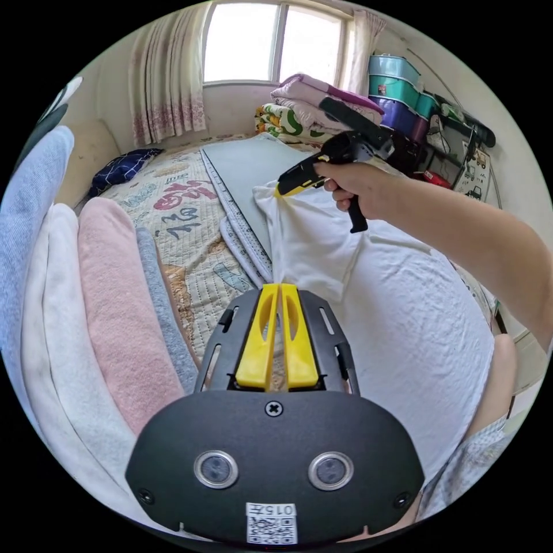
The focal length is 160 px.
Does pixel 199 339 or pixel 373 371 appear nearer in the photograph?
pixel 373 371

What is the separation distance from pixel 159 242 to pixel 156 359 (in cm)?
32.6

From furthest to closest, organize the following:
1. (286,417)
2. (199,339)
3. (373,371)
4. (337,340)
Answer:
1. (199,339)
2. (373,371)
3. (337,340)
4. (286,417)

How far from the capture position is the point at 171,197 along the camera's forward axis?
412 millimetres

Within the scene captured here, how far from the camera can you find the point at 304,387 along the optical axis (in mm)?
60

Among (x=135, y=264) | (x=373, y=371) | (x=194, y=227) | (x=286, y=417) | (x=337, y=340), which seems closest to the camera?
(x=286, y=417)

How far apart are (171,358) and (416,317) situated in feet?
1.22

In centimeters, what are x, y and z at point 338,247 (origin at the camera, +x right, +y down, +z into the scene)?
(11.9, -6.7, 30.1)

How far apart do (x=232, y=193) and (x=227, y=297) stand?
0.997ft

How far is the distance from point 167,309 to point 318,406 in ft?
0.63

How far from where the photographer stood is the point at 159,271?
20.4 cm

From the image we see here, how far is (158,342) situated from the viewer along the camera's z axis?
4.16 inches

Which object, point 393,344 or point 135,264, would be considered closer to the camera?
point 135,264

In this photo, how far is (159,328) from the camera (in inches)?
4.79

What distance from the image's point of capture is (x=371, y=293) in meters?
0.25

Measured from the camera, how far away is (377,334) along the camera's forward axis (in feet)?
0.68

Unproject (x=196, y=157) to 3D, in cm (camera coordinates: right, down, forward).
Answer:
(-46.5, -71.1, 69.5)

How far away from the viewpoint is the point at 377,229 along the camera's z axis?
0.35m

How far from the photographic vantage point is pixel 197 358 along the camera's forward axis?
19.3 cm

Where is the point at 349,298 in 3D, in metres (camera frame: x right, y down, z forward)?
(0.112, 0.026, 0.240)

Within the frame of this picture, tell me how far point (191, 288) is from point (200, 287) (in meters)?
0.02

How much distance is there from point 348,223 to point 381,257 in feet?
0.37

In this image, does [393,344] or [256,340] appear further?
[393,344]
